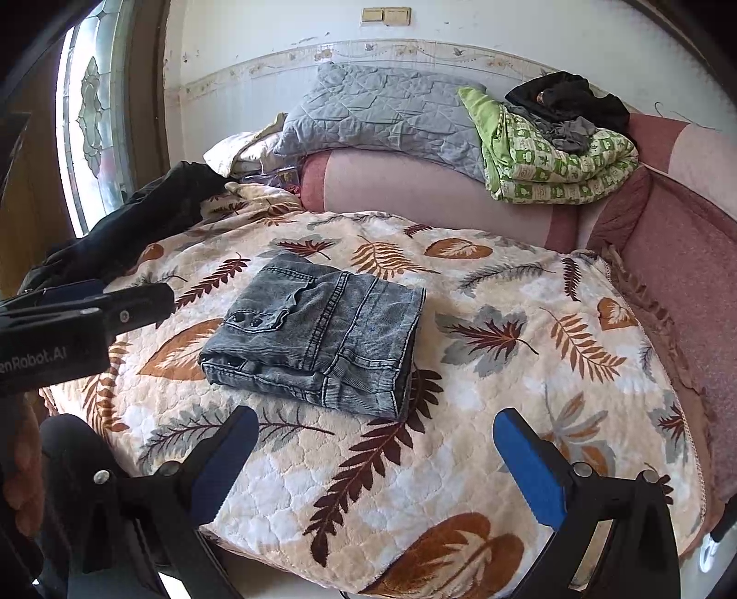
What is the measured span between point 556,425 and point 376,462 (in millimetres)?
201

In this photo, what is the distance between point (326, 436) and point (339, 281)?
197 millimetres

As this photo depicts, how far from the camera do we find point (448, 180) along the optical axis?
24.76 inches

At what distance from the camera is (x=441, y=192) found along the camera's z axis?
2.119 feet

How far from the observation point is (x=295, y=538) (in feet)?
0.583

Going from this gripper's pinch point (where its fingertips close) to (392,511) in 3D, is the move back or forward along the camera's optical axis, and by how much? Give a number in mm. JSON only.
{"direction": "forward", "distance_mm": 68}

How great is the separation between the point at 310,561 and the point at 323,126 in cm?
85.4

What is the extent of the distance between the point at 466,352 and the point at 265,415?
244 millimetres

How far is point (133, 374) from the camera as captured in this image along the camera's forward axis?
0.266 meters

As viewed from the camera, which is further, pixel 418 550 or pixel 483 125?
pixel 483 125

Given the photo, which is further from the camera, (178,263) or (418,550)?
(178,263)

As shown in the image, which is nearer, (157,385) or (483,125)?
(157,385)

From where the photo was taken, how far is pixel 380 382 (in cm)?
26.0

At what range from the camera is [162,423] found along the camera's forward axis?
0.758 ft

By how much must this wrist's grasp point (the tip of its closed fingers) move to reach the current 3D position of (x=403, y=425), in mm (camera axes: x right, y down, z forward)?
(28, 61, 131)

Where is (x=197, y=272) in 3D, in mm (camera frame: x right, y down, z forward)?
(-327, -98, 450)

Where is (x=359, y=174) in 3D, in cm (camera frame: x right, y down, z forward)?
(-3.8, -39.8, 67.7)

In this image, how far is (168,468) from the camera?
0.060m

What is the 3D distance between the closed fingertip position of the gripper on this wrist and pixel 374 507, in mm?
135

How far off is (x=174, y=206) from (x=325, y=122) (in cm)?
46.5

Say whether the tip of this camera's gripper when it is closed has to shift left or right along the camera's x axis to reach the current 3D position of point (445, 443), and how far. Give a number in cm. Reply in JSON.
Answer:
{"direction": "right", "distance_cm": 6.7}

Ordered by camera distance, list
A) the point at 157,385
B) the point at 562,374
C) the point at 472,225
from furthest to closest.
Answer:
the point at 472,225, the point at 562,374, the point at 157,385

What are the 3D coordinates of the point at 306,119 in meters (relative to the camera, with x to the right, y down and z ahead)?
(-0.184, -0.564, 0.611)

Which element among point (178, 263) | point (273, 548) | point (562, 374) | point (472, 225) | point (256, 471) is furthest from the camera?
point (472, 225)

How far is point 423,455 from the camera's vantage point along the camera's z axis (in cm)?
23.6

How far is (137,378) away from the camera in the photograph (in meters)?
0.264

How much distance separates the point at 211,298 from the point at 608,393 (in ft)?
2.004
